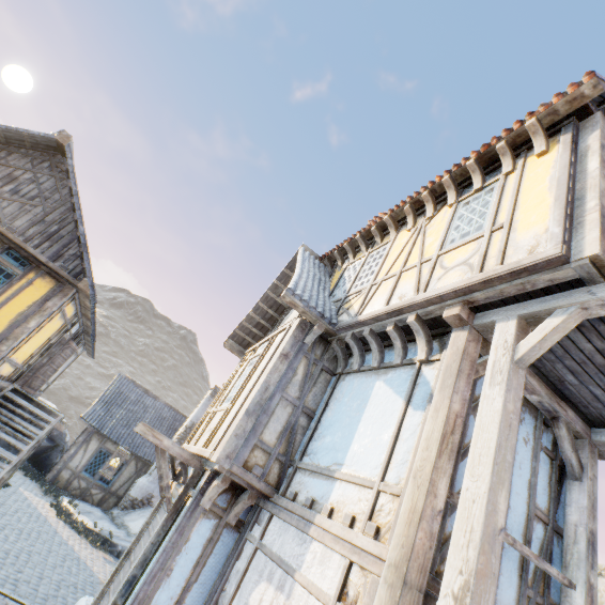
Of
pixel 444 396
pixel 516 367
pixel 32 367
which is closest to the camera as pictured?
pixel 516 367

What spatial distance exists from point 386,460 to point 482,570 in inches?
64.0

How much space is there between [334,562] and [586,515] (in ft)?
11.2

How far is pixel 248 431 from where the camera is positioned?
230 inches

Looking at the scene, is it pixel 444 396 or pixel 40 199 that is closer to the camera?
pixel 444 396

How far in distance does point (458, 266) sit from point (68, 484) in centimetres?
2066

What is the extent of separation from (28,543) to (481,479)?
1330cm

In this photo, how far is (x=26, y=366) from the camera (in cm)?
1120

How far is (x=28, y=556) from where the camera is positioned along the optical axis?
9673 mm

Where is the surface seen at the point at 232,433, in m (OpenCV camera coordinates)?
(-1.15, 2.15, 5.73)

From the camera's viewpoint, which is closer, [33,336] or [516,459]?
[516,459]

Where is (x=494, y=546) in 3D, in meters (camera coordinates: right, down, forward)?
(1.53, 1.94, 2.80)

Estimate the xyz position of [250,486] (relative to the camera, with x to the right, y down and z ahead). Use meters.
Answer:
(-0.83, 2.96, 5.62)

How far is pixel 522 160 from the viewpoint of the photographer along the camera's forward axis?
5.21 meters

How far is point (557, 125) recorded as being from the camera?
16.5 ft

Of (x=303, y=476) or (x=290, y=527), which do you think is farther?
(x=303, y=476)

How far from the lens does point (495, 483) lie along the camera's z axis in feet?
9.83

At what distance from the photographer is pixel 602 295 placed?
3.26 meters

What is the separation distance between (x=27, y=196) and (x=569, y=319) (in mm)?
12207

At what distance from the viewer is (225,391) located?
28.8 ft

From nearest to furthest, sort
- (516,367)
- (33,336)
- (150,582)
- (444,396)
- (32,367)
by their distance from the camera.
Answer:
(516,367) → (444,396) → (150,582) → (33,336) → (32,367)

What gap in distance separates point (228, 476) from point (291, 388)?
5.69 feet

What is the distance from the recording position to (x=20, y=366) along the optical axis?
10.5 metres
